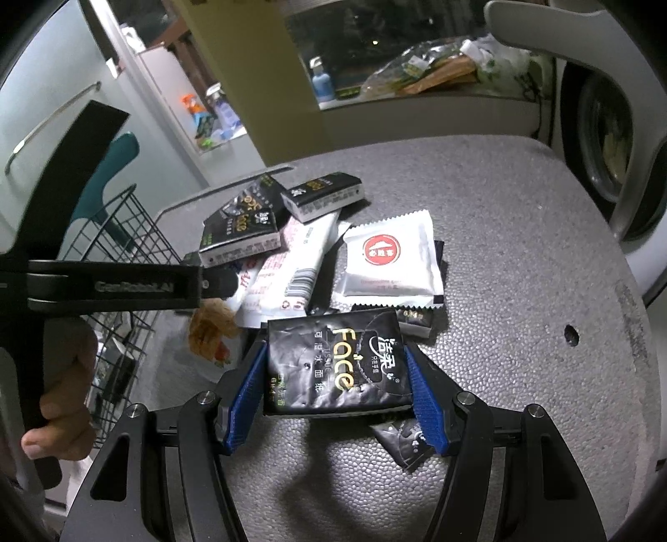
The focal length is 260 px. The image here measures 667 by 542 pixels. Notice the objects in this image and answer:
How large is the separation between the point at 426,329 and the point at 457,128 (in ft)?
2.333

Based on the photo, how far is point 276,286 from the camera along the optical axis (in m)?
0.145

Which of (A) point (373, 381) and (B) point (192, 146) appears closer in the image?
(A) point (373, 381)

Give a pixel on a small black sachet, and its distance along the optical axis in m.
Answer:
(406,442), 0.090 m

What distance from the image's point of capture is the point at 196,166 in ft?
2.836

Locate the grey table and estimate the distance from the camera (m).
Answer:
(520, 259), 0.134 m

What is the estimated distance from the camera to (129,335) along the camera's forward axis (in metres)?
0.207

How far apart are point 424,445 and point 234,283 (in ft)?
0.392

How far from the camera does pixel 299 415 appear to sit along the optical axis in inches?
3.58

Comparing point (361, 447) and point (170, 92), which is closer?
point (361, 447)

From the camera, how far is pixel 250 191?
215 millimetres

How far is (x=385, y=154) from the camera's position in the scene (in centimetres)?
24.8

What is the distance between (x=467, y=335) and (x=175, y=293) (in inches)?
5.37

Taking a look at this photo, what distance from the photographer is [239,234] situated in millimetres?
159

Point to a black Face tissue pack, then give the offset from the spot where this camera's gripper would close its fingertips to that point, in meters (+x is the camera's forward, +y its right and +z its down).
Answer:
(333, 365), offset (-0.031, 0.000, -0.001)

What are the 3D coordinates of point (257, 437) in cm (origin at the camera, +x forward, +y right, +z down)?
(12.2, -4.3, 9.2)

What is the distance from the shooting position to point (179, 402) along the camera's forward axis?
148 millimetres

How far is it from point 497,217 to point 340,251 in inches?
4.82

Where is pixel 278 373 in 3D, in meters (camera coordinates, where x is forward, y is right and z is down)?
(0.098, -0.022, 0.039)

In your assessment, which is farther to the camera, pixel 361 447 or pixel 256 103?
pixel 256 103
